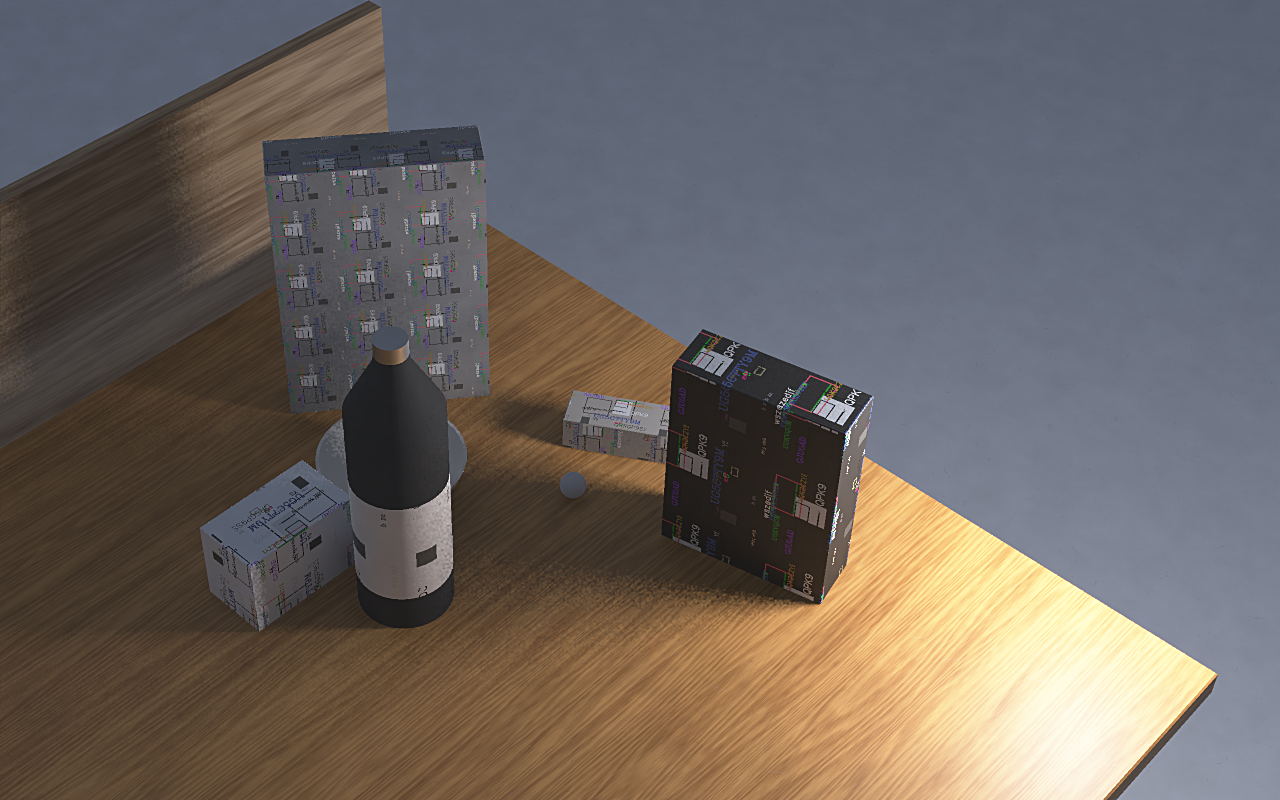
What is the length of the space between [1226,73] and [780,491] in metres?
2.30

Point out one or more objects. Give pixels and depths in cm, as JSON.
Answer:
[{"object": "box", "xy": [380, 257], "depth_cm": 188.7}, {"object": "ball", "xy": [573, 485], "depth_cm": 191.5}]

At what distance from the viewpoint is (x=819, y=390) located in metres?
1.74

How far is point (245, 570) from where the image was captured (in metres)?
1.75

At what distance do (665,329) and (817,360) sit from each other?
24.5 cm

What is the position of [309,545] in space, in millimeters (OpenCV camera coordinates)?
(-296, 130, 1790)

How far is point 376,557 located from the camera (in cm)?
174.8

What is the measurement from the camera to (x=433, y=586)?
1783 mm

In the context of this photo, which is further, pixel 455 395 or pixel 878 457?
pixel 878 457

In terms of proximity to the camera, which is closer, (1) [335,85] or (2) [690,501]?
(2) [690,501]

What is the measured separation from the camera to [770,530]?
1818 millimetres

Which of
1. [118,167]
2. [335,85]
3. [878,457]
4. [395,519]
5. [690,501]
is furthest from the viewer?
[878,457]

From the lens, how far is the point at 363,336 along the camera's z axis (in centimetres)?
195.0

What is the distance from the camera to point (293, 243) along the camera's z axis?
6.093 ft

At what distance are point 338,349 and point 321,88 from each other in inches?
14.56

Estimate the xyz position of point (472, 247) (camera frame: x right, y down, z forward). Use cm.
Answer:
(-15.9, -14.5, 189.8)

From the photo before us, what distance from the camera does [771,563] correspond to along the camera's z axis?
184.6 centimetres

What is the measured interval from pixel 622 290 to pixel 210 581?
149.3 cm
